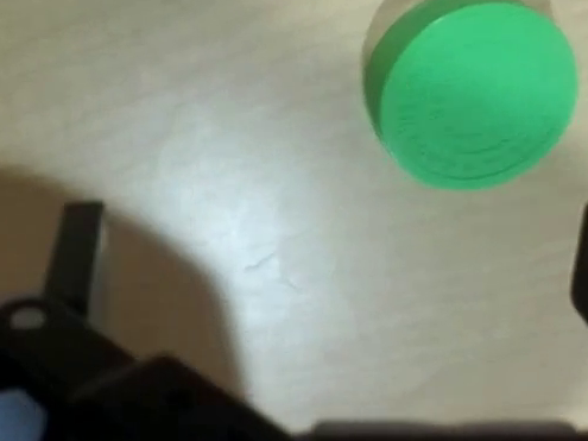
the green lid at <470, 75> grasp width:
2.6 inches
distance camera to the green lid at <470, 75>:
11.5 inches
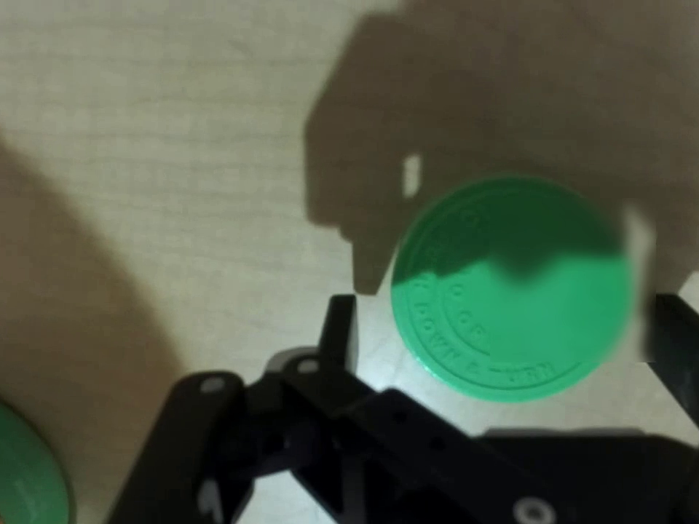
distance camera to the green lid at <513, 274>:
6.2 inches
